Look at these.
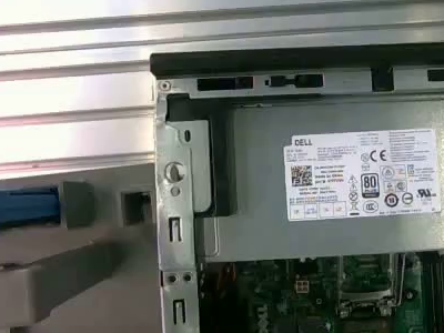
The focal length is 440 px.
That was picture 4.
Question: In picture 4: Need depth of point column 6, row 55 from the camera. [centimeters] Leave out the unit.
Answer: 40.3

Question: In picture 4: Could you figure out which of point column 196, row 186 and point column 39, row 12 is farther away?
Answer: point column 39, row 12

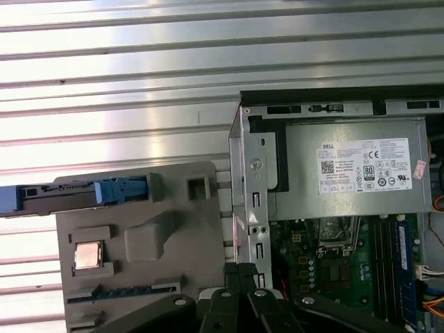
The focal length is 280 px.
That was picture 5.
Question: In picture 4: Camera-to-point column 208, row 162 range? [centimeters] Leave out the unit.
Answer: 20.9

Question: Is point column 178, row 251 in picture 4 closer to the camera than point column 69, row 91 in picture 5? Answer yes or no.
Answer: yes

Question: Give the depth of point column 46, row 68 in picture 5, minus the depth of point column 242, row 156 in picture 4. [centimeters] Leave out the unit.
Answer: 16.2

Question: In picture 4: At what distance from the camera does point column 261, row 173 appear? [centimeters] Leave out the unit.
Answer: 21.8

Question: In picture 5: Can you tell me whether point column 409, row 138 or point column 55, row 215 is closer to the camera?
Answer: point column 409, row 138

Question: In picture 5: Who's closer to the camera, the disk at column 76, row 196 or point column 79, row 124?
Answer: disk at column 76, row 196

